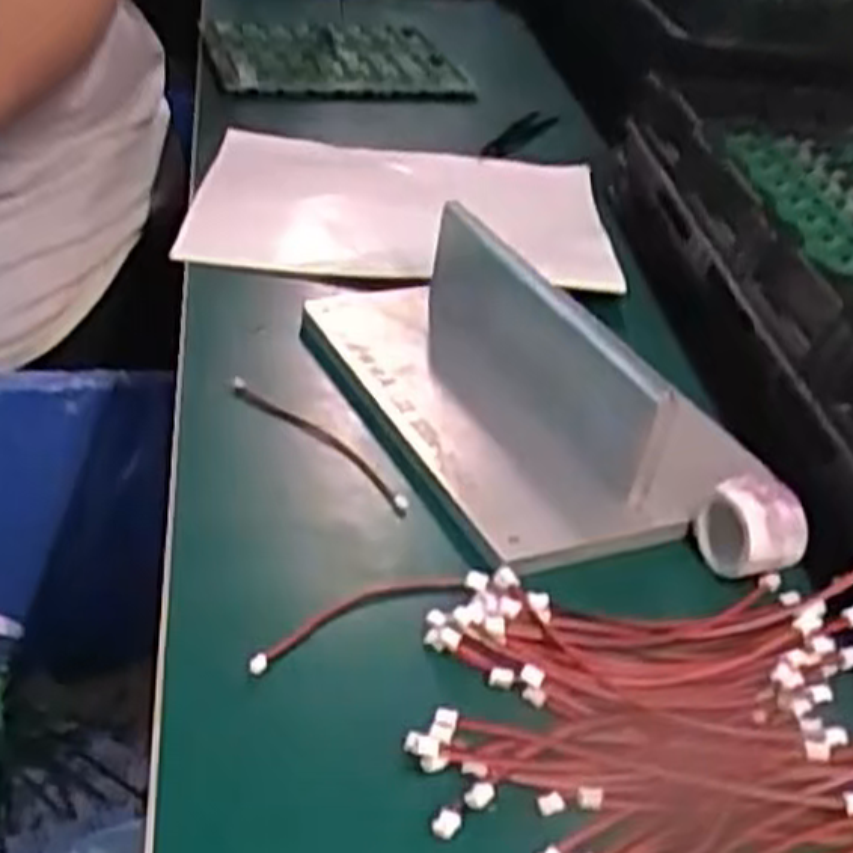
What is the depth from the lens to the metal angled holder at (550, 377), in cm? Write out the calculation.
Edges: (439, 225), (690, 525)
Physical span parallel to the image plane: about 17.3 cm
Apparent span = sqrt((690 - 439)^2 + (525 - 225)^2) = 391 px
Focal length: about 1170 px
Depth = focal length * physical span / apparent span = 1170 * 17.3 / 391 = 51.8 cm
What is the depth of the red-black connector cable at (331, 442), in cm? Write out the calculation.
Edges: (232, 377), (409, 505)
Physical span parallel to the image plane: about 9.4 cm
Apparent span = sqrt((409 - 232)^2 + (505 - 377)^2) = 218 px
Depth = focal length * physical span / apparent span = 1170 * 9.4 / 218 = 50.4 cm
